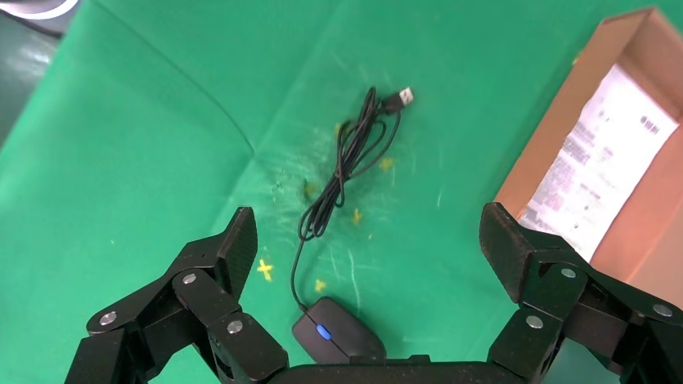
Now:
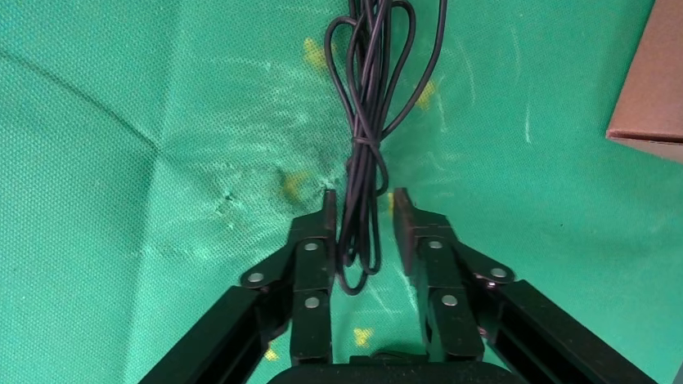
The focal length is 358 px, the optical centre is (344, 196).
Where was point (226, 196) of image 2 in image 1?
[277, 184]
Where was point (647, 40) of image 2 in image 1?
[513, 171]
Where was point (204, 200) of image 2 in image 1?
[267, 183]
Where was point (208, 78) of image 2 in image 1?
[287, 129]
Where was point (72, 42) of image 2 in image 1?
[238, 100]
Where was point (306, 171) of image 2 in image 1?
[317, 185]
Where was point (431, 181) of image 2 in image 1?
[379, 210]
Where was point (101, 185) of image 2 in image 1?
[224, 162]
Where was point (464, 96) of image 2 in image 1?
[407, 171]
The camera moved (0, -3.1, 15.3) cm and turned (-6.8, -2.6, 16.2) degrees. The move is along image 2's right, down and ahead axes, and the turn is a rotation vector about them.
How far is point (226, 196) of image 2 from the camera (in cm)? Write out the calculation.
Match in image 1: (277, 184)
Lens distortion: small
Without the rotation = (277, 184) rotated by (6.8, 2.6, -16.2) degrees = (286, 159)
Parallax in x = 286 - 226 = 60 px
Pixels from centre = 286 - 344 = -58 px
Depth = (focal length × move right - pixels from centre × move ahead) / parallax = (358 × 0 - (-58) × 15.3) / 60 = (0 - (-887.4)) / 60 = 887.4 / 60 = 14.8 cm
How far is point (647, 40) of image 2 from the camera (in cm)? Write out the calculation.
Match in image 1: (513, 171)
Lens distortion: small
Without the rotation = (513, 171) rotated by (6.8, 2.6, -16.2) degrees = (517, 76)
Parallax in x = 517 - 647 = -130 px
Pixels from centre = 517 - 344 = 173 px
Depth = (focal length × move right - pixels from centre × move ahead) / parallax = (358 × 0 - 173 × 15.3) / (-130) = (0 - 2646.9) / (-130) = -2646.9 / (-130) = 20.4 cm
